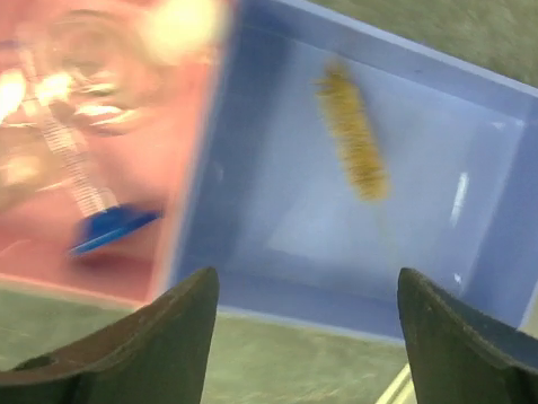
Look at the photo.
Which way should the blue bin at pixel 495,185 slide to reach the farther side edge of the photo, left or right? Return JSON. -> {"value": "left"}
If the blue bin at pixel 495,185 were knocked straight sideways toward the closer of the photo's left and right edges, which edge would it head for, right or left? Return JSON. -> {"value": "right"}
